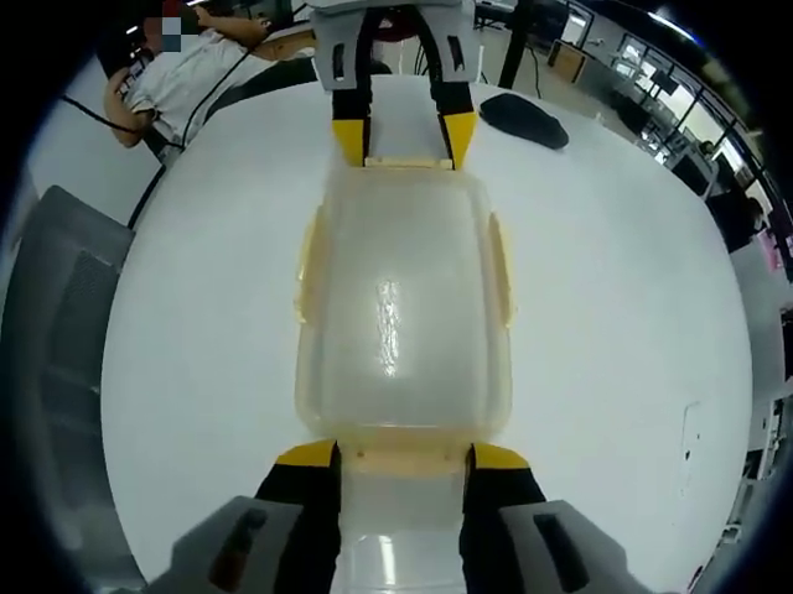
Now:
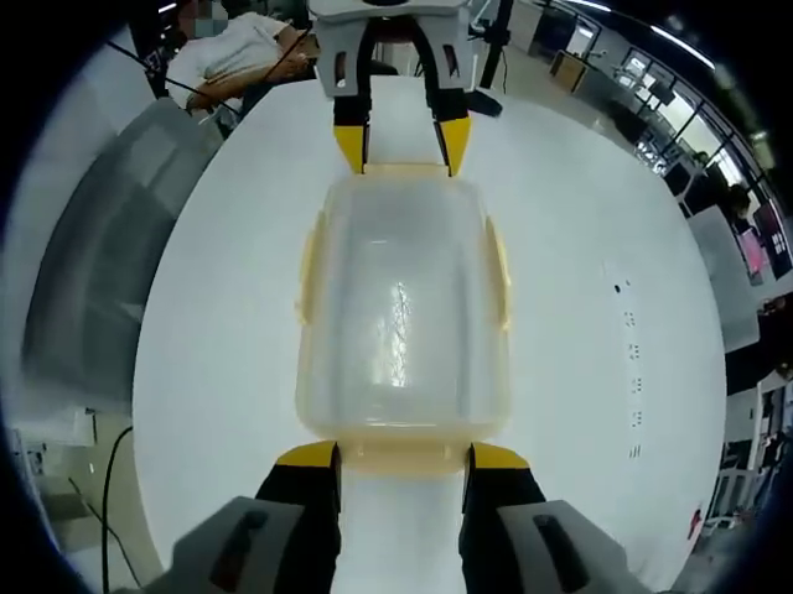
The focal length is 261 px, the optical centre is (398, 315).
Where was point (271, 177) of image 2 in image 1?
[181, 345]
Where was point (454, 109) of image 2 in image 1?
moved
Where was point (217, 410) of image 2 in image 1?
out of view
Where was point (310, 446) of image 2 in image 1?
on the gripper
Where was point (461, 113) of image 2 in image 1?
moved
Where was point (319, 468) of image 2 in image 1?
on the gripper
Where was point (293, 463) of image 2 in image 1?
on the gripper
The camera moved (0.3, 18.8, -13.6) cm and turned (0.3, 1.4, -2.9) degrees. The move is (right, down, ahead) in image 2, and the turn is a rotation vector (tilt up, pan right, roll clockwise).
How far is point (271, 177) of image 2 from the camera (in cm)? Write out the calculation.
Same point in image 1: (181, 345)
Lens distortion: too large to triangulate
Depth ≈ 26.7 cm
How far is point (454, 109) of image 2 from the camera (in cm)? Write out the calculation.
Same point in image 1: it moved, so can't triangulate
Depth ≈ 13.8 cm
